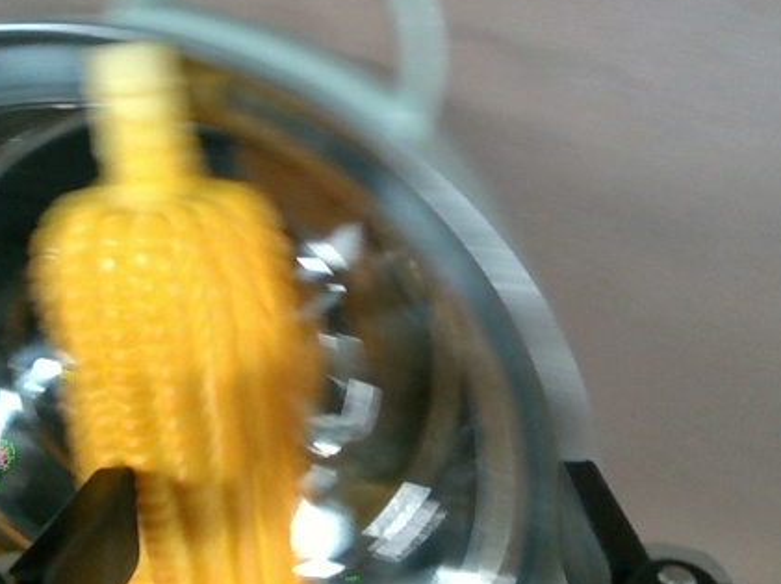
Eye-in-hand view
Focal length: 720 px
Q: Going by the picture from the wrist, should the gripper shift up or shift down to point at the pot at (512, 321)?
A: Up.
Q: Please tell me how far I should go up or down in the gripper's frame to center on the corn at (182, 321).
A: Up: 38 millimeters.
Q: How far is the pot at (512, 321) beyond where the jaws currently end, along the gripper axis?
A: 9 millimeters.
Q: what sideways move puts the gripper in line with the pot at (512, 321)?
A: Right: 38 millimeters.
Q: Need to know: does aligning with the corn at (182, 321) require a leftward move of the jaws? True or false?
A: True.
